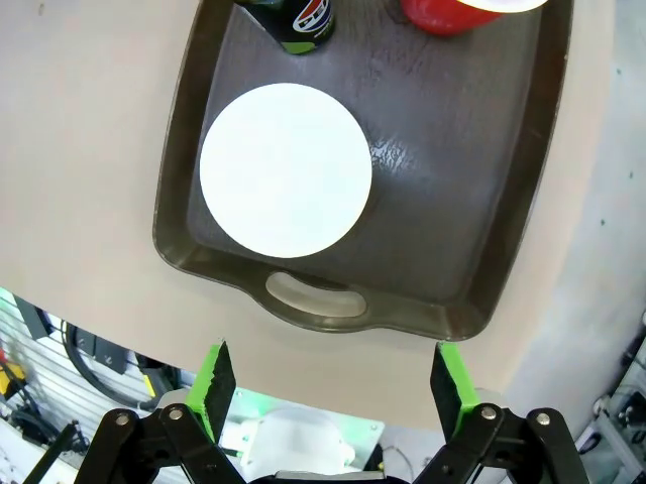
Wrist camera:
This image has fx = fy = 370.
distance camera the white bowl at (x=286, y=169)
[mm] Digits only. 229
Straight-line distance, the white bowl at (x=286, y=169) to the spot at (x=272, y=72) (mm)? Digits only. 94
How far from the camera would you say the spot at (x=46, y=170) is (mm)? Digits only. 299
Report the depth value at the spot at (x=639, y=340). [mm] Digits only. 1290
